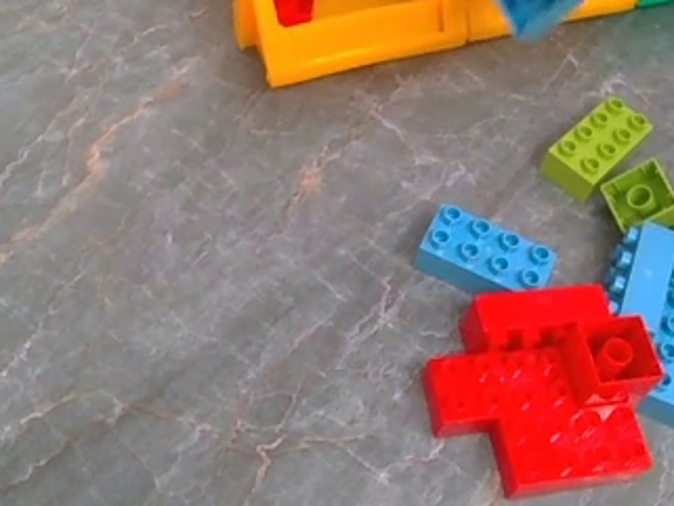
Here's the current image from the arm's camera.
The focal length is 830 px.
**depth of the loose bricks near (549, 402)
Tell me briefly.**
Around 36.5 centimeters.

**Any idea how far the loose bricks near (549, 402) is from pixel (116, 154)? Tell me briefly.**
~25.5 centimeters

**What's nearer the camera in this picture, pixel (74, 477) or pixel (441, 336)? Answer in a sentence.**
Pixel (74, 477) sits closer.

